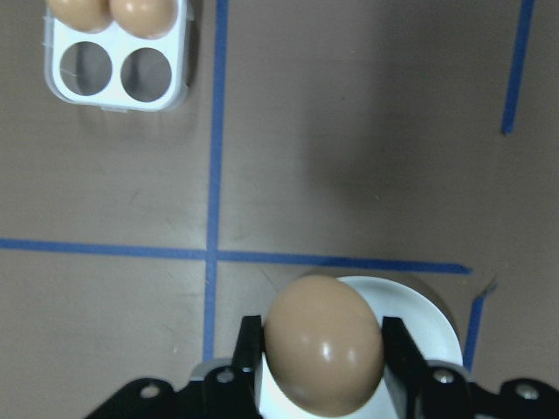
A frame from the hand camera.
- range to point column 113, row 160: 34.5 cm
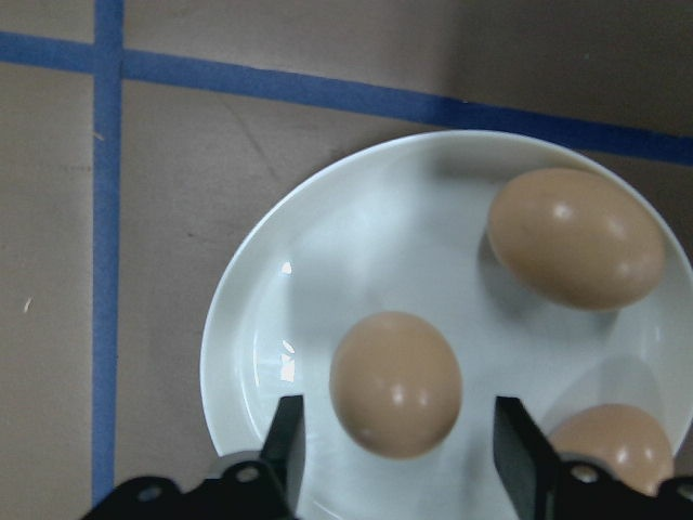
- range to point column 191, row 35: 17.3 cm
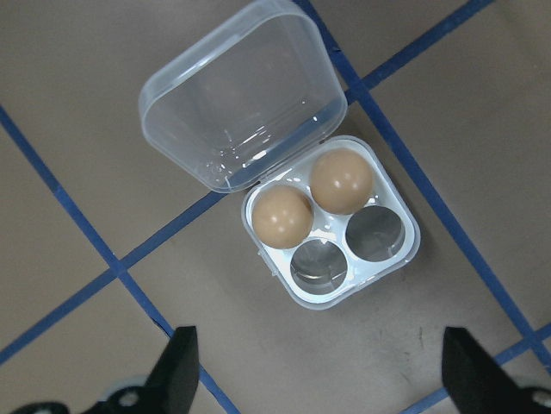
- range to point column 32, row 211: 32.7 cm
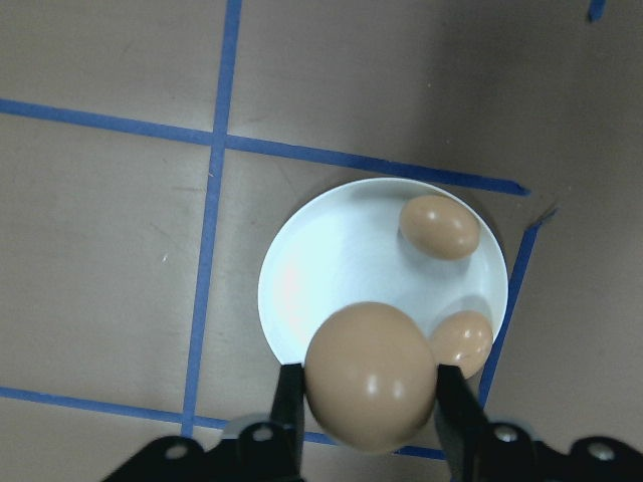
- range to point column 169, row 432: 39.0 cm
